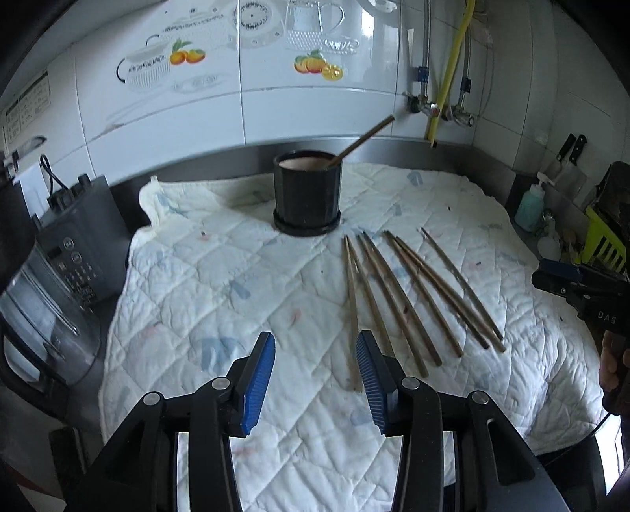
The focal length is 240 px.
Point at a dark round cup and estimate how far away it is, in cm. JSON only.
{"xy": [307, 187], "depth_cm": 31.9}
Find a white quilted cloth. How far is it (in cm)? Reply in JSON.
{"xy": [213, 276], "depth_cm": 30.7}
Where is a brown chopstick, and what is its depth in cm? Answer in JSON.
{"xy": [449, 264], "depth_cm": 32.9}
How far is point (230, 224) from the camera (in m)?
0.39
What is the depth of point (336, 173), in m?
0.32
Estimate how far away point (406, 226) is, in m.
0.40
